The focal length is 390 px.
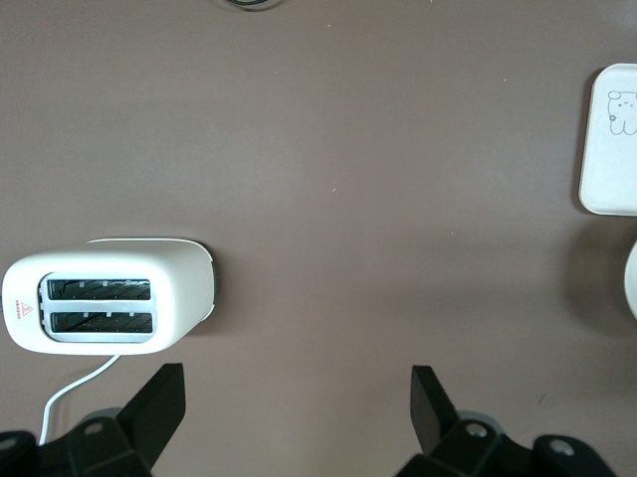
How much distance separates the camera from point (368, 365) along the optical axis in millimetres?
627

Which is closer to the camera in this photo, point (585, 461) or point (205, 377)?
point (585, 461)

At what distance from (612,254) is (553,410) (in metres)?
0.269

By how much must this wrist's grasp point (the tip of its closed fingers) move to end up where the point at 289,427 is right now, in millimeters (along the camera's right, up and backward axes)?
(-44, -248, -478)

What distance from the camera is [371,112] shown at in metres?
0.585

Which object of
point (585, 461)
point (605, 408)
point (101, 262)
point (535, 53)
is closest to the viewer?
point (585, 461)

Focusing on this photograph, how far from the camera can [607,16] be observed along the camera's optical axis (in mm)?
561

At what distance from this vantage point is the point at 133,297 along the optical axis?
48.2cm

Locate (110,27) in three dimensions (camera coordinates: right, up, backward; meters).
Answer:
(-0.320, 0.328, -0.581)

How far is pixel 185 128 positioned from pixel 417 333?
0.488 m

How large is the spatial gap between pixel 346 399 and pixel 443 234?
0.313 meters

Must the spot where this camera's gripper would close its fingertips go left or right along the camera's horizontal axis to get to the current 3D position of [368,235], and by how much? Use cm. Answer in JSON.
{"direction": "right", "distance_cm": 8.4}

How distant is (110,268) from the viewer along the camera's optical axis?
46.7 centimetres

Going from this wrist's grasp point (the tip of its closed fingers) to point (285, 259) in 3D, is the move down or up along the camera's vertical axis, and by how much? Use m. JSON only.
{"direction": "up", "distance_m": 0.035}

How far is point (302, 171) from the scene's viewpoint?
0.597m

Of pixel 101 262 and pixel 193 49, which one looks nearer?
pixel 101 262

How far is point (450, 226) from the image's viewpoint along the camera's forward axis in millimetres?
600

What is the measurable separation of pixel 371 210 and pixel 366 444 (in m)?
0.391

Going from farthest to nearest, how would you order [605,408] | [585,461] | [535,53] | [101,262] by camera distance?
[605,408]
[535,53]
[101,262]
[585,461]

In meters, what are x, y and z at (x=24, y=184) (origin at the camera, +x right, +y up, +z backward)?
(-0.474, 0.093, -0.610)

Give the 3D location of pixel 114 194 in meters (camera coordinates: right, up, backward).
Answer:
(-0.328, 0.077, -0.608)

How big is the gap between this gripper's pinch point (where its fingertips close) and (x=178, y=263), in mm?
384

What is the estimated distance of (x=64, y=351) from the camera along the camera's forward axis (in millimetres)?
480

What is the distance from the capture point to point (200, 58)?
1.912ft

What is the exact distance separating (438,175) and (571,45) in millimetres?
270

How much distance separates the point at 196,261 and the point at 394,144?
1.125 ft
